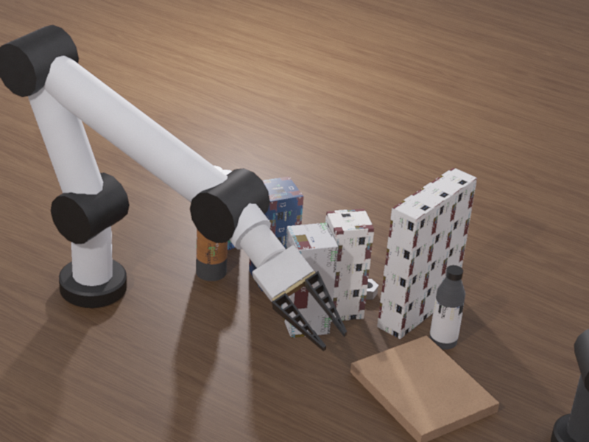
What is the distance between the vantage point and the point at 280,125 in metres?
2.834

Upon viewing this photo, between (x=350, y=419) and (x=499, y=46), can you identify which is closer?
(x=350, y=419)

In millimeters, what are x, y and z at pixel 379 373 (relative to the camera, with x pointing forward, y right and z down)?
(2066, 147, 264)

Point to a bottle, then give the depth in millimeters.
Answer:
[448,309], 2116 millimeters

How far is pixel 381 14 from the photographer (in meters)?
3.425

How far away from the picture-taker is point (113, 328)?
7.077 feet

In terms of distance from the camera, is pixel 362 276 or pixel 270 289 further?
pixel 362 276

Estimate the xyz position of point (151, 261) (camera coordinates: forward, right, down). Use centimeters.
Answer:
(234.0, -28.1, 7.9)

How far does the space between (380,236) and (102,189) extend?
0.625m

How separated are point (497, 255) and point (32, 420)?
3.293ft

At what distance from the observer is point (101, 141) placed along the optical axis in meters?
2.720

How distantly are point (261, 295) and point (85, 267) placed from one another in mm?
338

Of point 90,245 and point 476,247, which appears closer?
point 90,245

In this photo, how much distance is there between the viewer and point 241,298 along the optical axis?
2.256m

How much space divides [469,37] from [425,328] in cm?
134.8

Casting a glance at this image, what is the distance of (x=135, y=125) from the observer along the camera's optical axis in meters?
2.025

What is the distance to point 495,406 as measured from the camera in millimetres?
2019

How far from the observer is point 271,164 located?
2.679m
